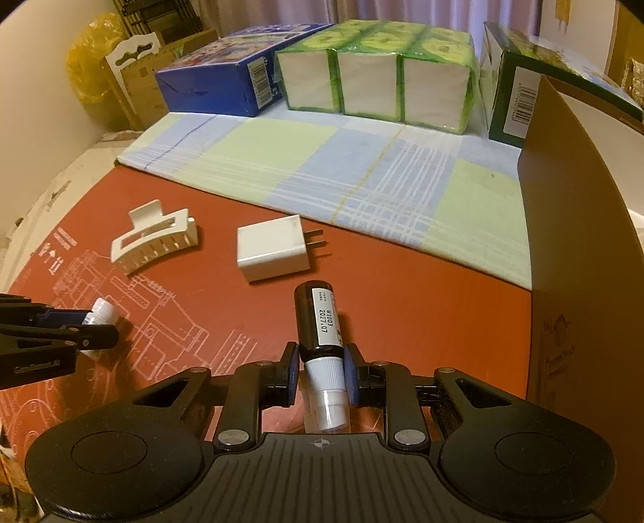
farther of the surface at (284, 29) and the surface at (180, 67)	The surface at (284, 29)
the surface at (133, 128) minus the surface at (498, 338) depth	92.6 centimeters
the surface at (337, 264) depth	23.0 centimeters
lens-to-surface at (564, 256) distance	14.3 centimeters
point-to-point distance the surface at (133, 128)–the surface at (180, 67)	106.4 centimeters
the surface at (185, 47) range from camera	77.5 centimeters
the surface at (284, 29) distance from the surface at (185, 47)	66.9 centimeters
